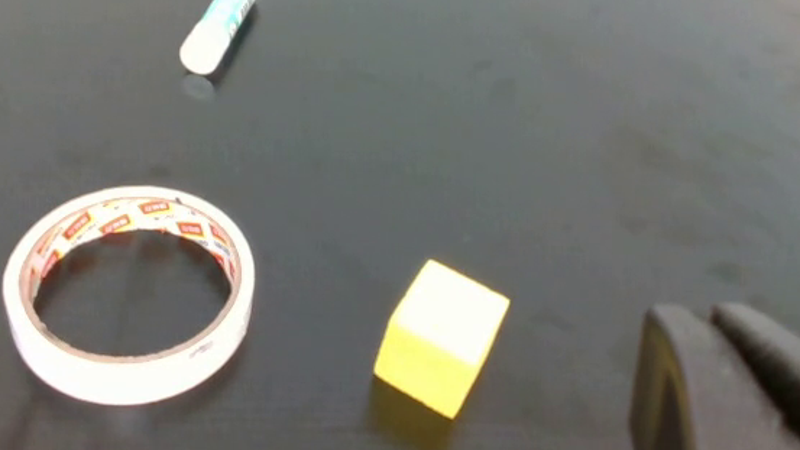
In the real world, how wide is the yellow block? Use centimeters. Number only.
3.7

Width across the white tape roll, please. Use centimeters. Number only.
9.6

